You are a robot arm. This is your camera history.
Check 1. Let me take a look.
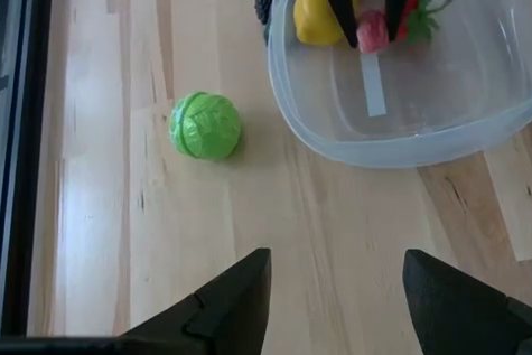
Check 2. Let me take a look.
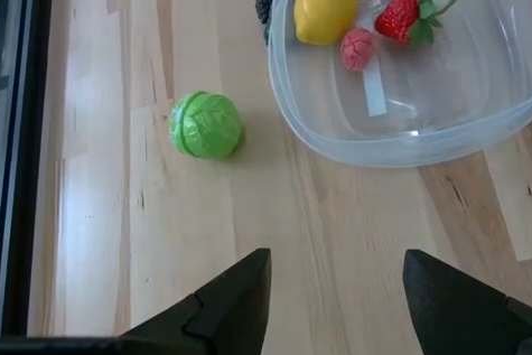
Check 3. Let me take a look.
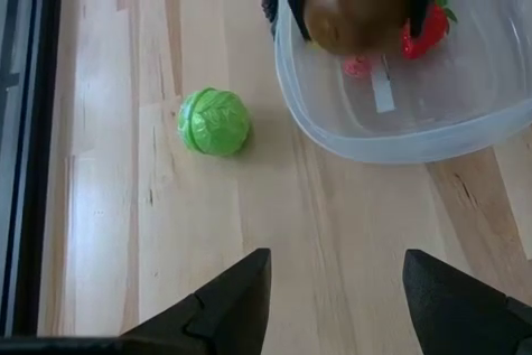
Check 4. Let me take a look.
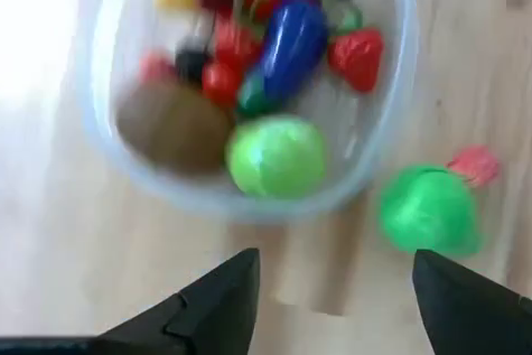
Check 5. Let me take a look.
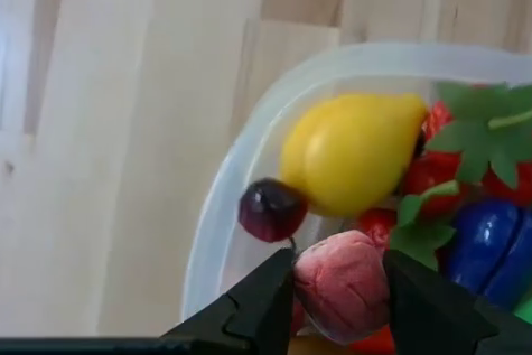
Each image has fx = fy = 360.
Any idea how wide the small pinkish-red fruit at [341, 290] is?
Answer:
2.4 cm
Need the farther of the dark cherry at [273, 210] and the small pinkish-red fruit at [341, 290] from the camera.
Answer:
the dark cherry
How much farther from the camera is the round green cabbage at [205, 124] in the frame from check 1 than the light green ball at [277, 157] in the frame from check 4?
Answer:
6.5 cm
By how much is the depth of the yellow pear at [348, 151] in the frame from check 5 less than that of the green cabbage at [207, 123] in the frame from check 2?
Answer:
13.3 cm
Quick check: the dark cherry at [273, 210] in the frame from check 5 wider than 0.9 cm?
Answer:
yes
